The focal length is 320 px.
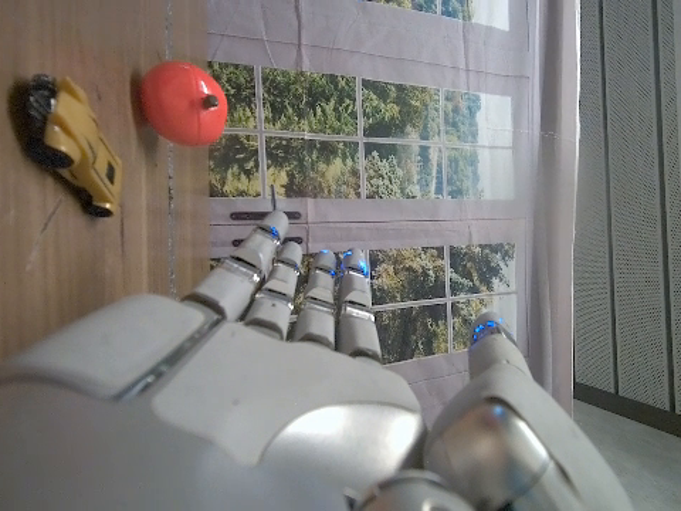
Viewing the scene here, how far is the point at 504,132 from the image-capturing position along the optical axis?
634mm

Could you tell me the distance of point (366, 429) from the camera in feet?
0.196

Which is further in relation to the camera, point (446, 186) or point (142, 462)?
point (446, 186)

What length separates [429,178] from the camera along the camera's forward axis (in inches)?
24.30

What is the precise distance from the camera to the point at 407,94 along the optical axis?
61.8 cm

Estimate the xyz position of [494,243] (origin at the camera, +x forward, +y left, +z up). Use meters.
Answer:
(0.628, -0.320, 0.023)

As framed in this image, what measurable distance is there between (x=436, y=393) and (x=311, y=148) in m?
0.500

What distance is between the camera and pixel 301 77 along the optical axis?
0.602m

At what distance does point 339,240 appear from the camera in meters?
0.597

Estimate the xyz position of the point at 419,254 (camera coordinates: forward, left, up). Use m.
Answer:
(0.611, -0.157, 0.001)

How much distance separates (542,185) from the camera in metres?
0.640

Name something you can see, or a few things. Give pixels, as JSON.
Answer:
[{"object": "apple", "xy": [185, 101]}]

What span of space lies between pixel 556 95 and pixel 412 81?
323 millimetres

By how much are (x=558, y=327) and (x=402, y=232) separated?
396 millimetres

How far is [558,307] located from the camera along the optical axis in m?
0.639

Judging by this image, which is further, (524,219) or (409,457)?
(524,219)

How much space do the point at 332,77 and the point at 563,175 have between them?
517 mm
